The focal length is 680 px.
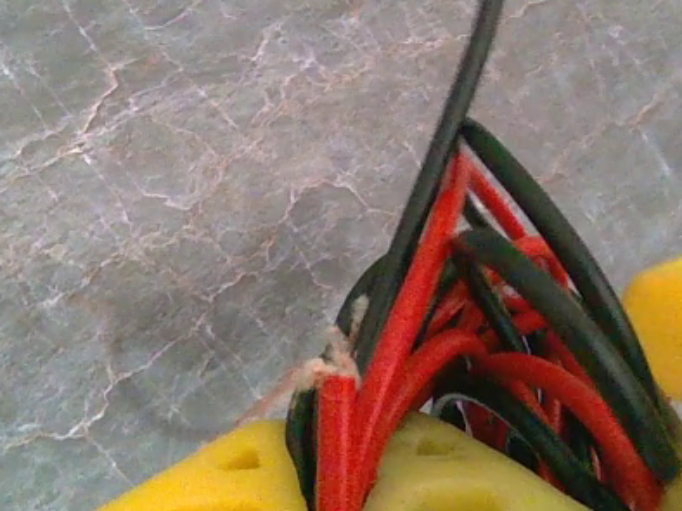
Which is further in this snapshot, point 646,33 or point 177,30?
point 646,33

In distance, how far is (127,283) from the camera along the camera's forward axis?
0.574 ft

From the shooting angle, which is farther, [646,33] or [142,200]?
[646,33]

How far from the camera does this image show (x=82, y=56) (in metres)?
0.173

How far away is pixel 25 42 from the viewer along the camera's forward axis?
0.168 metres

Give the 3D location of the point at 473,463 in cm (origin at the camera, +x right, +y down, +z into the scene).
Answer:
(1.5, 2.3, 7.8)

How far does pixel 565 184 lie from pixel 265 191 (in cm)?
11.0

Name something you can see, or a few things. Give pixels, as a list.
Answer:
- cables (485,307)

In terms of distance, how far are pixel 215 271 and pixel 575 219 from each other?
0.422ft

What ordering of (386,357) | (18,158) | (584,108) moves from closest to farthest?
1. (386,357)
2. (18,158)
3. (584,108)

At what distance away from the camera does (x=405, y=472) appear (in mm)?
77

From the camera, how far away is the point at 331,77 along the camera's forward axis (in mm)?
202

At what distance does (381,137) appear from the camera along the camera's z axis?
0.208m

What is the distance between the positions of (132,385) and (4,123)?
0.072 meters

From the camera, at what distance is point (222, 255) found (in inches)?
7.31

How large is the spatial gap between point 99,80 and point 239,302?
0.228 feet

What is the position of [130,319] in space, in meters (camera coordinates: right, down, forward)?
(-0.054, 0.016, 0.175)

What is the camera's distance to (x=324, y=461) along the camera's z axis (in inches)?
2.61
